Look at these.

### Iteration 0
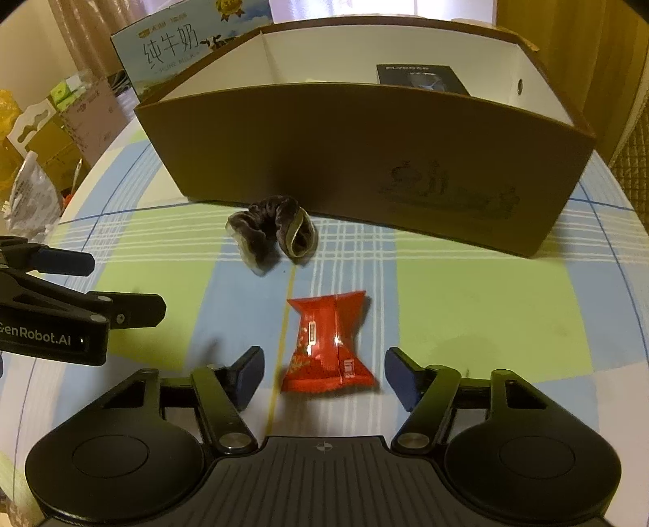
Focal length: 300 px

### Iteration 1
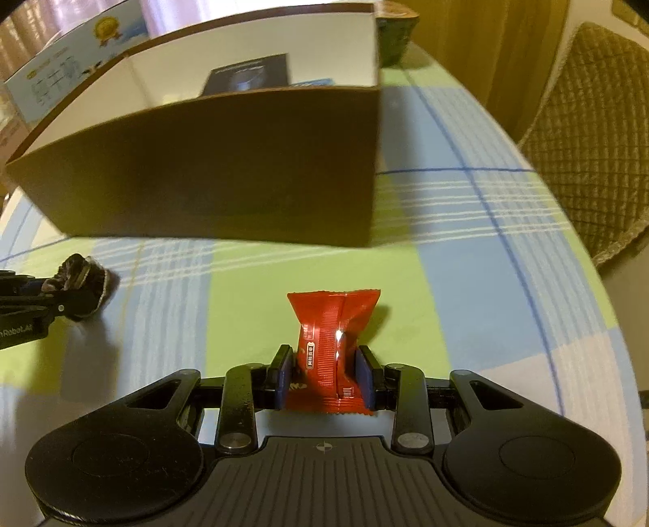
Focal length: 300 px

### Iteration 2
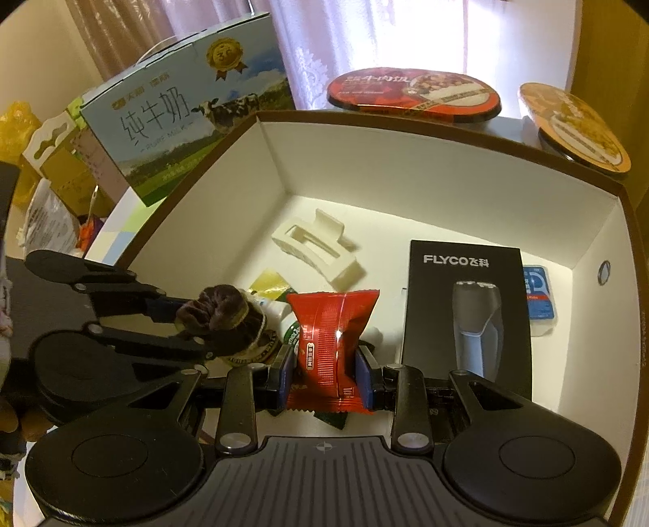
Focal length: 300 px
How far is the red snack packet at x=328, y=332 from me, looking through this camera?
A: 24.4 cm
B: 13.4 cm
B

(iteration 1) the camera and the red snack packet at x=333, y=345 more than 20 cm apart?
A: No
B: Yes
A

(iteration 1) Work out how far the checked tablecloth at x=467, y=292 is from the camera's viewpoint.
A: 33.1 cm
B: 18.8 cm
B

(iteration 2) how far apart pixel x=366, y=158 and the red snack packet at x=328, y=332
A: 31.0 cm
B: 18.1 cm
B

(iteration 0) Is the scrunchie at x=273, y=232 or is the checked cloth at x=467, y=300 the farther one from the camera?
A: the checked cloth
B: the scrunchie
B

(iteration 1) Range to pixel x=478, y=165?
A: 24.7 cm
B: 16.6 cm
A

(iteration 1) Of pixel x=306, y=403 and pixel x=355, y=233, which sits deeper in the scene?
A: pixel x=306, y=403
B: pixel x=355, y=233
B

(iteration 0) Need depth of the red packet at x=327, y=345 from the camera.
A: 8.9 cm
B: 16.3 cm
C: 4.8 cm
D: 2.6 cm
B

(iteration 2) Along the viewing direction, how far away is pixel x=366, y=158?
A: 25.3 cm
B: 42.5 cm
A

